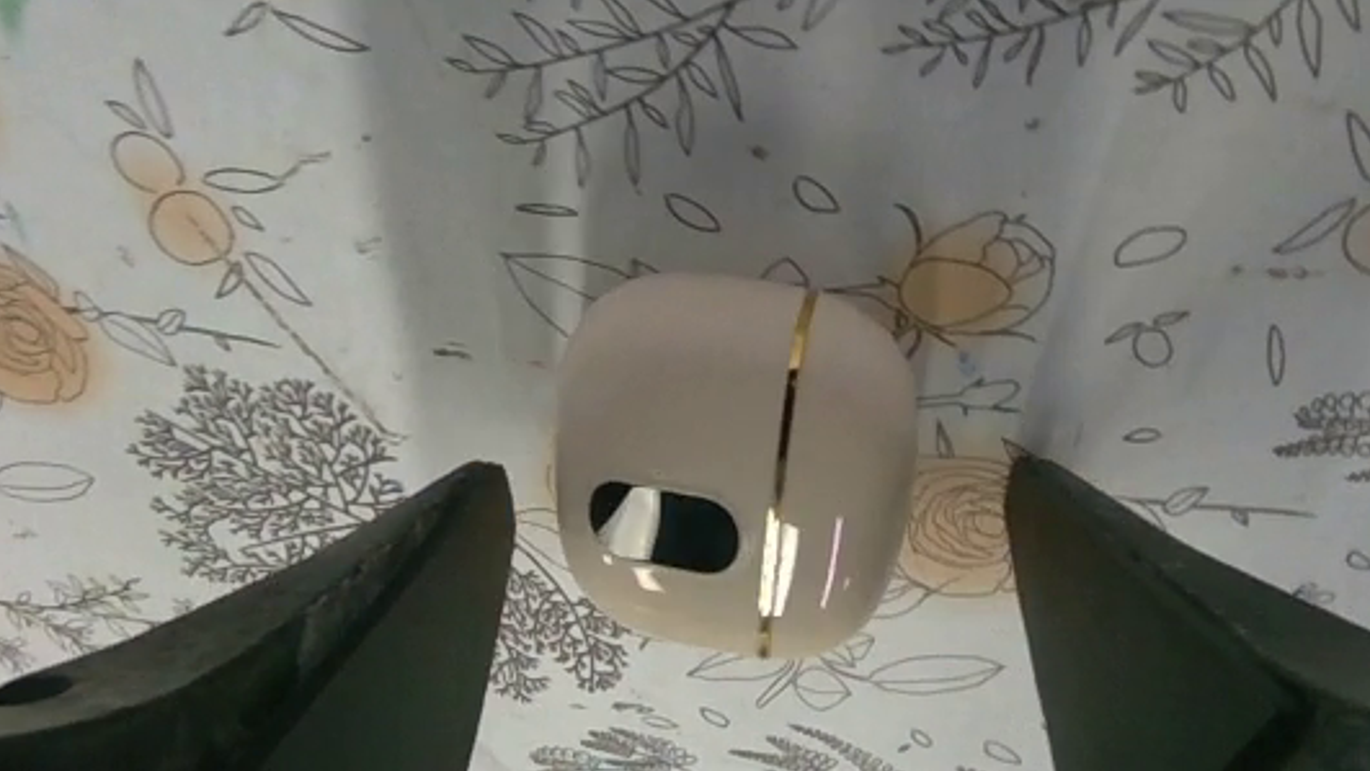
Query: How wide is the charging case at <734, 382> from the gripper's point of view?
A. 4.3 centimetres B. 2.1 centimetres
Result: A. 4.3 centimetres
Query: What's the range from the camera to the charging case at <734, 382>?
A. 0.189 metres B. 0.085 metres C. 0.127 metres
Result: C. 0.127 metres
